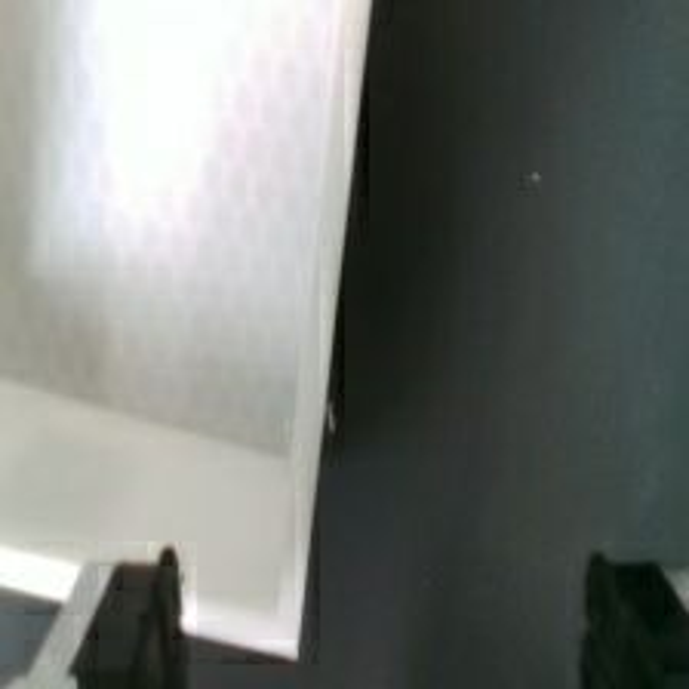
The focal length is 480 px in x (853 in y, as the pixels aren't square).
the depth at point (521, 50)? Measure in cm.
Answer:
The depth is 12.1 cm.
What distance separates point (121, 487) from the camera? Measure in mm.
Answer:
I'd estimate 117 mm.
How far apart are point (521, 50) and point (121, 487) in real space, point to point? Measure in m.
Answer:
Close to 0.115 m.
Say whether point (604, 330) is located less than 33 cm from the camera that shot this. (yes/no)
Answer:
Yes.
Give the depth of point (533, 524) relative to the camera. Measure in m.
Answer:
Looks like 0.145 m.
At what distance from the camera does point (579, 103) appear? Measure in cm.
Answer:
About 12.4 cm.
